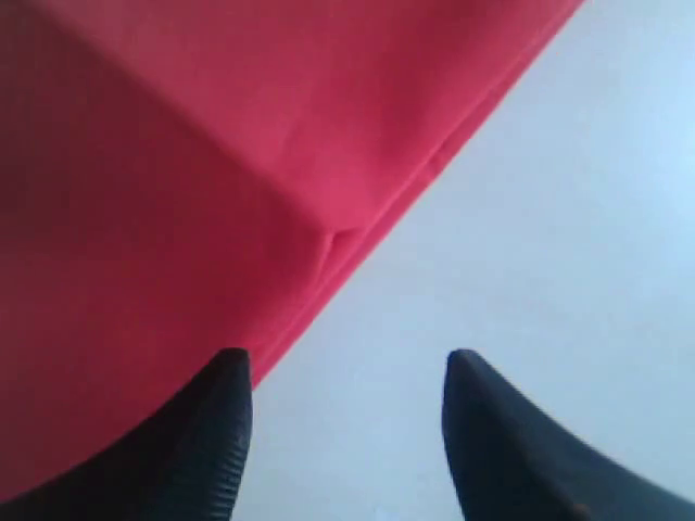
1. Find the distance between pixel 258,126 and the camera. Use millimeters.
approx. 136 mm
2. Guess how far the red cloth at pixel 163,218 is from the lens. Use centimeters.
approx. 14.7 cm
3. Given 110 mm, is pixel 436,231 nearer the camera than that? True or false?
false
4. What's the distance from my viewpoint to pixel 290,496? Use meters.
approx. 0.232 m
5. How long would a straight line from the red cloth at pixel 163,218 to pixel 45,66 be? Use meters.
approx. 0.045 m
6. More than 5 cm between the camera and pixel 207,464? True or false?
true
